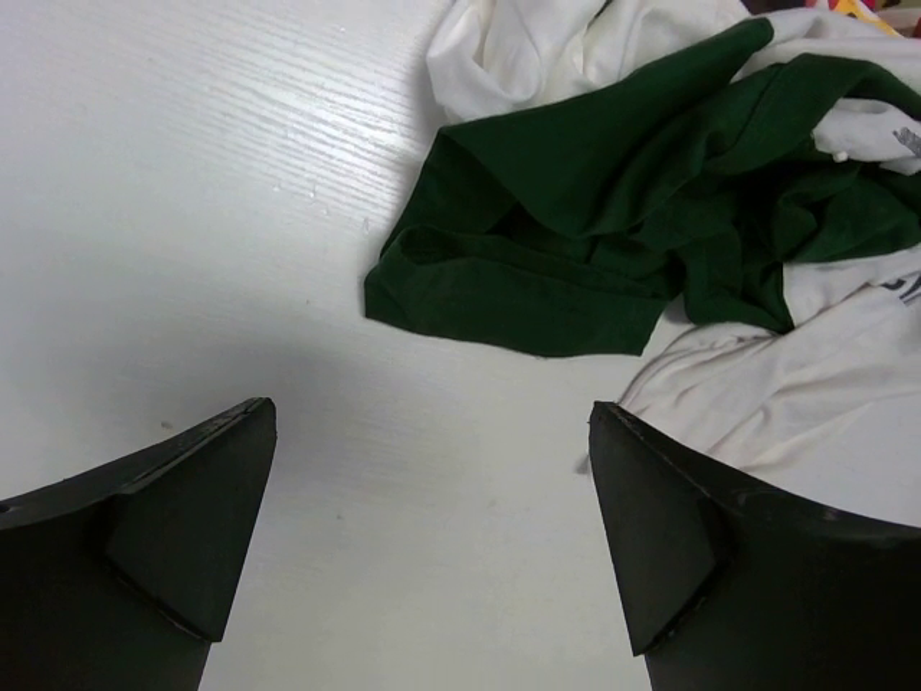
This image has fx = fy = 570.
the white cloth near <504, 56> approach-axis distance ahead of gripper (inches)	7.0
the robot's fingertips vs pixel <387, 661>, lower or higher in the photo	higher
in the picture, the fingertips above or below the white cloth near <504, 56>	below
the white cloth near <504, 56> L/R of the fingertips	right
